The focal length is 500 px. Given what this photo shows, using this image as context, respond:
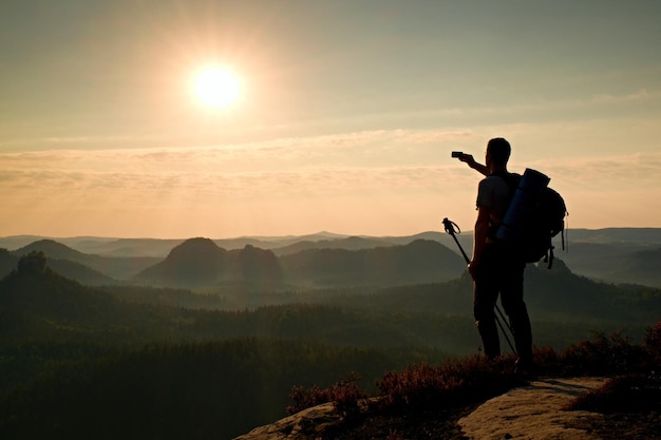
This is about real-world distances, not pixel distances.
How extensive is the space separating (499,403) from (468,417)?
0.57m

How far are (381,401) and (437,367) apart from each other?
5.53ft

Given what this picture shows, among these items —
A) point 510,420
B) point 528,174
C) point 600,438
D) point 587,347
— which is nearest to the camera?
point 600,438

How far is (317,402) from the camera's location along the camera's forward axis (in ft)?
33.7

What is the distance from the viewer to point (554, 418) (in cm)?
632

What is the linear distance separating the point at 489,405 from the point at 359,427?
203cm

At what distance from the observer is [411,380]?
29.5 feet

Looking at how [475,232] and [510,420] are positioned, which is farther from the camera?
[475,232]

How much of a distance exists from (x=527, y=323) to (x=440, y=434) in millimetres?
2904

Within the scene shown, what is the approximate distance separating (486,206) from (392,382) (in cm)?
367

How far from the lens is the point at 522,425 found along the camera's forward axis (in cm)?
632

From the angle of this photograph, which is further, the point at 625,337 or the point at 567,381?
the point at 625,337

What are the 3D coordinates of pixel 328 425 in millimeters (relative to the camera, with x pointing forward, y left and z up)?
(8258, 26, -3376)

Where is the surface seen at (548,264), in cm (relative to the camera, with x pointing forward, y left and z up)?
(934, -405, -82)

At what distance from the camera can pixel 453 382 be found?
27.6 feet

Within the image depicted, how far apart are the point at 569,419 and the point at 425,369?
371 cm

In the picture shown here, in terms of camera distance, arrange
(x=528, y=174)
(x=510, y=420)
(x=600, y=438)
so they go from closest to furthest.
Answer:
(x=600, y=438), (x=510, y=420), (x=528, y=174)

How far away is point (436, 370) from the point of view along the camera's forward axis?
30.8 feet

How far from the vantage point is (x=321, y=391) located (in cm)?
1044

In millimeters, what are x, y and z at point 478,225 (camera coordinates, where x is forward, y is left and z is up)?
(8828, -2600, -93)

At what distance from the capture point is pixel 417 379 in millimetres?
8836

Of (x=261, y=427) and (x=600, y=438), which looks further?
(x=261, y=427)

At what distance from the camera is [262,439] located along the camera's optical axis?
8.81m
